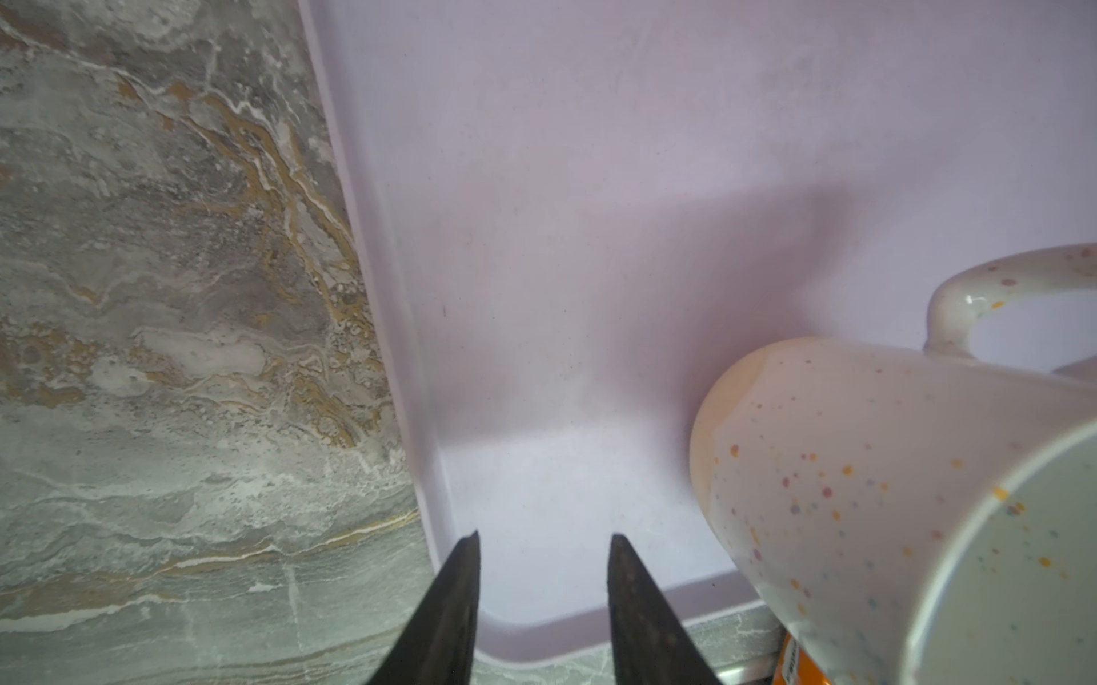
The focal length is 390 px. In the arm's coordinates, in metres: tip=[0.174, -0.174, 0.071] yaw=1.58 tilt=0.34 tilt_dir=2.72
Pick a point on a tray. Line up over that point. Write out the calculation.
Tray: at (641, 189)
Where the gripper would land: (523, 447)
Error right in the image ≈ 0.045 m
Error up in the image ≈ 0.092 m
Image right, in the arm's axes = (cos(yaw), sin(yaw)) = (cos(1.58), sin(1.58)) = (-0.009, 1.000)
Image up, in the arm's axes = (-sin(yaw), cos(yaw)) = (-1.000, -0.009)
Move = error right × image right + error up × image up = 0.045 × (-0.009, 1.000) + 0.092 × (-1.000, -0.009) = (-0.092, 0.044) m
New position = tip + move = (0.174, -0.174) + (-0.092, 0.044) = (0.082, -0.130) m
Length of the move = √((-0.092)² + 0.044²) = 0.102 m
Lined up before moving (within 0.02 m)? 0.102 ≥ 0.02, so no
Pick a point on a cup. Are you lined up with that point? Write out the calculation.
Cup: at (893, 474)
Where the gripper would land: (523, 447)
Error right in the image ≈ 0.070 m
Error up in the image ≈ 0.024 m (as if seen from straight overhead; perspective puts the point's pixel below the landing spot)
Image right, in the arm's axes = (cos(yaw), sin(yaw)) = (cos(1.58), sin(1.58)) = (-0.009, 1.000)
Image up, in the arm's axes = (-sin(yaw), cos(yaw)) = (-1.000, -0.009)
Move = error right × image right + error up × image up = 0.070 × (-0.009, 1.000) + 0.024 × (-1.000, -0.009) = (-0.025, 0.070) m
New position = tip + move = (0.174, -0.174) + (-0.025, 0.070) = (0.149, -0.104) m
Length of the move = √((-0.025)² + 0.070²) = 0.074 m
Lined up (within 0.02 m)? 0.074 ≥ 0.02, so no
